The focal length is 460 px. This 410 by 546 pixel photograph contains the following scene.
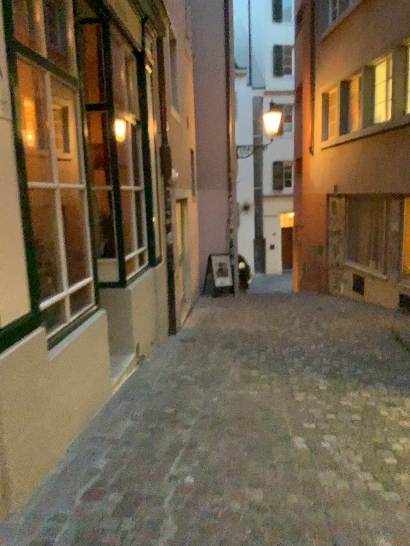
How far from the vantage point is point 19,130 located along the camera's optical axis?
8.11ft

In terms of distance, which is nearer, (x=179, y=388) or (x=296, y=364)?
(x=179, y=388)

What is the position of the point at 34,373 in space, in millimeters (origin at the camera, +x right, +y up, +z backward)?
(-906, -567, -2441)

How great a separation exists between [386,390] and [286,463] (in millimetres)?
1771

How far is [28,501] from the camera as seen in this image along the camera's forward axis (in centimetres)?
228

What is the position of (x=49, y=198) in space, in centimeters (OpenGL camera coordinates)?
(-111, 49, -328)

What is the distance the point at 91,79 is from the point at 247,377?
3122 millimetres

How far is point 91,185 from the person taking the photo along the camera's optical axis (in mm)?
4215

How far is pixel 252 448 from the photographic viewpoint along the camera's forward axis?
116 inches

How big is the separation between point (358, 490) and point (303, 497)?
0.32 metres

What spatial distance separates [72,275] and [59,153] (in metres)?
0.95

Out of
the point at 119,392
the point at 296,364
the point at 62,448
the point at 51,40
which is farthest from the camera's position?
the point at 296,364

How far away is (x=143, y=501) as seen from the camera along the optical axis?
7.63 ft

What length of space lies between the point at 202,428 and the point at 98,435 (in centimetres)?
72

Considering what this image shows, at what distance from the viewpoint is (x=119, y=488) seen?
2438 millimetres

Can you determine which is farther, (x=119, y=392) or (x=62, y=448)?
(x=119, y=392)

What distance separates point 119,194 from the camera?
4.69 metres

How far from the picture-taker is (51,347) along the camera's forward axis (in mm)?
2736

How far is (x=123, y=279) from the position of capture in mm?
4891

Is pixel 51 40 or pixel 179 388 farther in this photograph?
pixel 179 388

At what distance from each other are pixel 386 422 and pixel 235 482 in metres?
1.47

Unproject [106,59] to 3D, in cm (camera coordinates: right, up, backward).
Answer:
(-93, 198, -437)

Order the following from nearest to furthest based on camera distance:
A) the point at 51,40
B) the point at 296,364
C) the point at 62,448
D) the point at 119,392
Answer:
the point at 62,448 → the point at 51,40 → the point at 119,392 → the point at 296,364
